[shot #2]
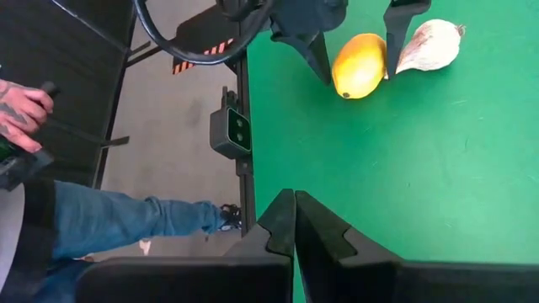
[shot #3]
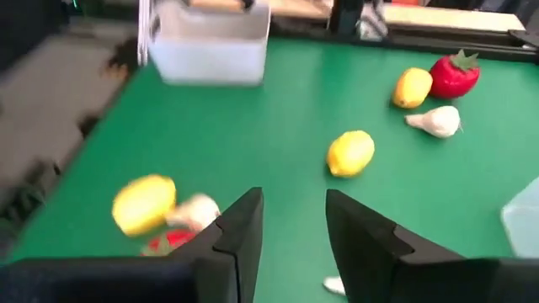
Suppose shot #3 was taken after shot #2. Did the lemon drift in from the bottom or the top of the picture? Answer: the top
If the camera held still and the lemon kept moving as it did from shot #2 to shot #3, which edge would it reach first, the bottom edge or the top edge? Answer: the bottom edge
